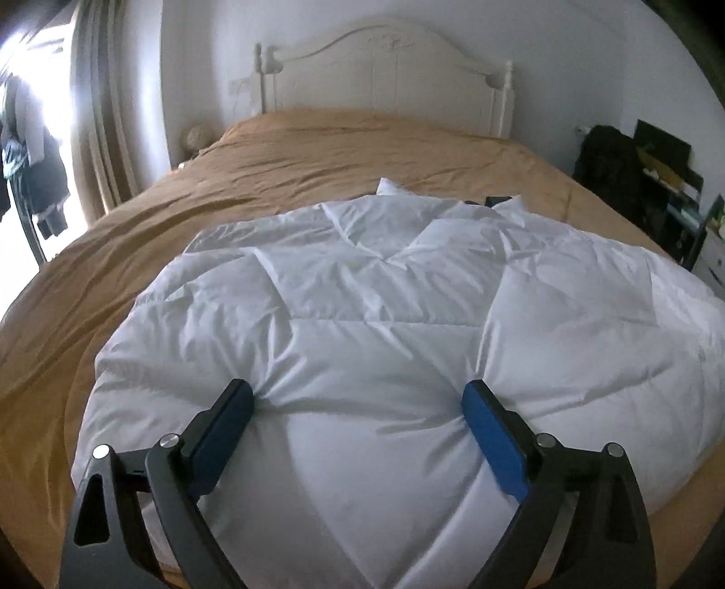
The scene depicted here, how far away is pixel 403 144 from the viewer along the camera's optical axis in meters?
0.680

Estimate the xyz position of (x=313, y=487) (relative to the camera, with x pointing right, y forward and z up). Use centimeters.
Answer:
(-1.8, 9.3, -7.5)

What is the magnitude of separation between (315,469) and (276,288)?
0.354ft

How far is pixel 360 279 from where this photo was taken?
171mm

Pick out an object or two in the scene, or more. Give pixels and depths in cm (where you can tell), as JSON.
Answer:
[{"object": "bed", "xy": [113, 272]}, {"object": "white duvet", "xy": [363, 290], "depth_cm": 16.6}]

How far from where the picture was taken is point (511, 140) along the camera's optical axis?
1172mm

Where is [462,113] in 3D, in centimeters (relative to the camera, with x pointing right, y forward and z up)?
(58.8, 122.7, 104.5)

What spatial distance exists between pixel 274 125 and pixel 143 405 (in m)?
1.180

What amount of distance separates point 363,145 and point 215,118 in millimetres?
1287

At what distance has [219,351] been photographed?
0.450 ft

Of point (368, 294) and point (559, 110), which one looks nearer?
point (368, 294)

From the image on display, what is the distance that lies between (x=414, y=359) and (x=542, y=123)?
1.911 meters

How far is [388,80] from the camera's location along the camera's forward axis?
115.5cm

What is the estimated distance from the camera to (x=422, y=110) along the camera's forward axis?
4.084 feet

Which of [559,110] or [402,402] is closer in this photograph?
[402,402]

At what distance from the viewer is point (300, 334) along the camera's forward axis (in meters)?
0.146

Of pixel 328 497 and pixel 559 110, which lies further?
pixel 559 110

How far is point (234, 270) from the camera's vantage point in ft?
0.577
